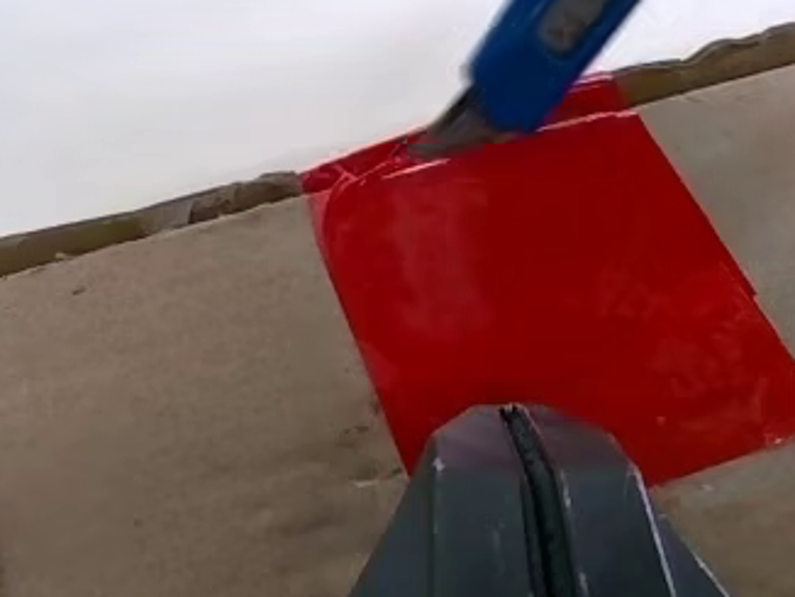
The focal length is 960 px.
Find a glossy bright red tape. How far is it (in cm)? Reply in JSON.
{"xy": [552, 269], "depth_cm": 12.4}
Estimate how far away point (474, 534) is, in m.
0.066
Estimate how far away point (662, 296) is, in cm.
12.1
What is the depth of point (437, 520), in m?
0.067
